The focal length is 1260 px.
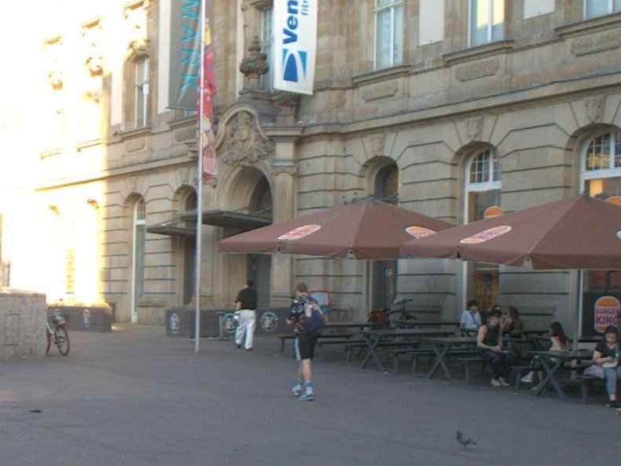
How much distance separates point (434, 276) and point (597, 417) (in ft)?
48.7

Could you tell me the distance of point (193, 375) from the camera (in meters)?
22.7

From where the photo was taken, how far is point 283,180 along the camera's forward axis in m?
36.9

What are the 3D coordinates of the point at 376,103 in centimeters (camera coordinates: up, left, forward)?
(338, -177, 3541)

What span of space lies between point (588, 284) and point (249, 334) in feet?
25.7

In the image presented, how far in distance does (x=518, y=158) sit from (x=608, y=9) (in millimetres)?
3851

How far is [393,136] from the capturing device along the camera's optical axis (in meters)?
34.7

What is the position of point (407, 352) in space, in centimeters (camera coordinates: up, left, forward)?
(-259, -217, 2894)

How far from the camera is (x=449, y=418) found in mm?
17584

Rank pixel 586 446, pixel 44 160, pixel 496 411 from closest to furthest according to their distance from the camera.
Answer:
pixel 586 446 < pixel 496 411 < pixel 44 160

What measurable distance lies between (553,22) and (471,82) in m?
2.77

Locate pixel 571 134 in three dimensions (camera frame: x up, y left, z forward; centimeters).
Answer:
(211, -585, 2968)

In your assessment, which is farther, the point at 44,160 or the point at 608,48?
the point at 44,160

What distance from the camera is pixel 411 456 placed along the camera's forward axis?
13239 millimetres

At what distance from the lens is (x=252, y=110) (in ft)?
126

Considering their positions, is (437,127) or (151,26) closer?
(437,127)

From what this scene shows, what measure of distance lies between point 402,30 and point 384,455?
2280 cm

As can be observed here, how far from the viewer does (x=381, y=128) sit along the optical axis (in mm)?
34986

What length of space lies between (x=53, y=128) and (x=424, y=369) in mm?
32117

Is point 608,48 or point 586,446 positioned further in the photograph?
point 608,48

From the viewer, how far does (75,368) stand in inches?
912

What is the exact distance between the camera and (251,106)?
126 ft

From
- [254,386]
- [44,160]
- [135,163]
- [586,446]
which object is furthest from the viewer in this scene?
[44,160]
